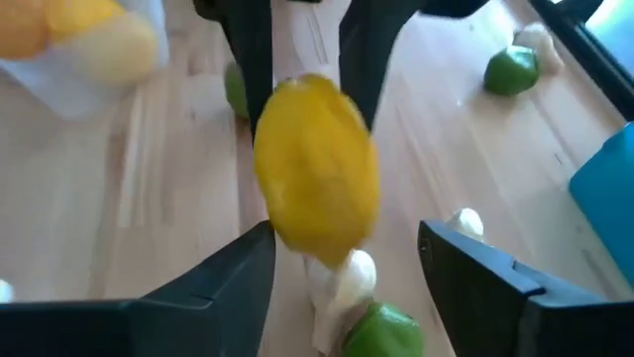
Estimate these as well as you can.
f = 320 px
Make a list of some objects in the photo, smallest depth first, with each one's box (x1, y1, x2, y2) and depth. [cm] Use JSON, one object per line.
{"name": "green lime", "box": [342, 302, 423, 357], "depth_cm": 17.6}
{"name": "white garlic bulb", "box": [305, 250, 376, 355], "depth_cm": 18.8}
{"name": "white garlic bulb", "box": [447, 208, 484, 243], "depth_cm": 22.2}
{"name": "white plastic container", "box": [0, 0, 169, 120], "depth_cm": 23.3}
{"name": "green lime", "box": [484, 46, 539, 96], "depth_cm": 31.4}
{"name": "white garlic bulb", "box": [513, 23, 564, 75], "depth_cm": 34.4}

